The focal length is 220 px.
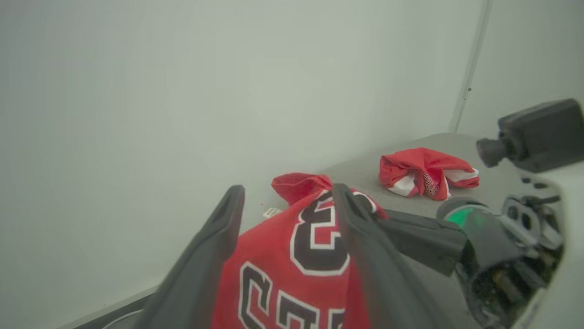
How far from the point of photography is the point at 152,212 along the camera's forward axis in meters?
0.55

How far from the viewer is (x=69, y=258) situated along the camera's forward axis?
466 millimetres

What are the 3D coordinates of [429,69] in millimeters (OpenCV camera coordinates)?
(703, -542, 1130)

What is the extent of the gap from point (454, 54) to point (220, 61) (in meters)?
1.32

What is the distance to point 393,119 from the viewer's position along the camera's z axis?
109.5cm

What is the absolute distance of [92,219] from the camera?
0.47 m

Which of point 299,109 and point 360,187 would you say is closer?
point 360,187

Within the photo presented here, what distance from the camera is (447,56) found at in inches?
46.04

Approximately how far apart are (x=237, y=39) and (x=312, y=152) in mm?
436

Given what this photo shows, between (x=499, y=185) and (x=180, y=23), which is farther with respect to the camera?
(x=499, y=185)

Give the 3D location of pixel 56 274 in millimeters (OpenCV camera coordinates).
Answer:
(-530, 223, 459)

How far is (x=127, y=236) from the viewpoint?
1.736 ft

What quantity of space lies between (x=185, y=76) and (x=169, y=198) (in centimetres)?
29.9

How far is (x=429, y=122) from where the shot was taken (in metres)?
1.36

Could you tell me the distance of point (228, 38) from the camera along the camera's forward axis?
512mm

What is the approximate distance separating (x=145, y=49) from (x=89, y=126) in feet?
0.61

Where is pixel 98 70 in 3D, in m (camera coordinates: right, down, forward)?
(-0.363, -0.194, 0.394)

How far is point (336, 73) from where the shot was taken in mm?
753

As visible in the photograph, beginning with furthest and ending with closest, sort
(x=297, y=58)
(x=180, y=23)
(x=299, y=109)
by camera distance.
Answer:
1. (x=299, y=109)
2. (x=297, y=58)
3. (x=180, y=23)

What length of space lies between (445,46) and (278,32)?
40.70 inches

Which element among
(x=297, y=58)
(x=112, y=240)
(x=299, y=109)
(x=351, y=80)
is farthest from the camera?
(x=351, y=80)

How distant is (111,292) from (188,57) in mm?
617

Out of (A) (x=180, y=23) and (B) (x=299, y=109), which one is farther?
(B) (x=299, y=109)
